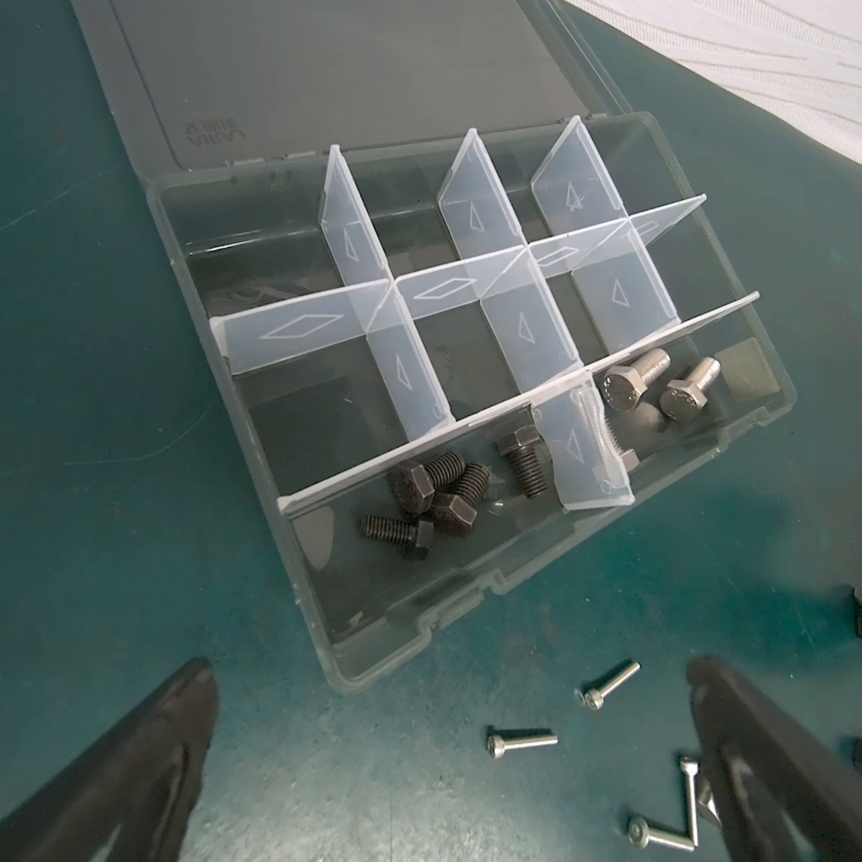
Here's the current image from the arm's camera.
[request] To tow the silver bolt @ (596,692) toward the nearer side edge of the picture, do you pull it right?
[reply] Yes.
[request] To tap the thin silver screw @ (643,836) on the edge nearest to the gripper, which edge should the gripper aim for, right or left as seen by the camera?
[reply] Left.
